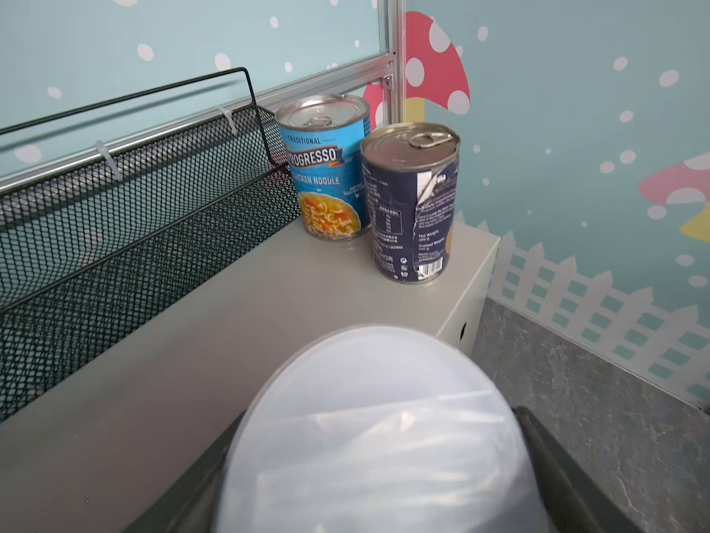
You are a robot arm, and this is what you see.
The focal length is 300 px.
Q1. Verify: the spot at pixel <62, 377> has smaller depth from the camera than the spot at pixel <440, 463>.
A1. No.

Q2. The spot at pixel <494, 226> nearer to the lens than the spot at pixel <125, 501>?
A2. No.

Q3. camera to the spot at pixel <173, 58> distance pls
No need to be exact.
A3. 375 mm.

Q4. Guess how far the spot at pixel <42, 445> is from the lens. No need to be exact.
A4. 211 mm.

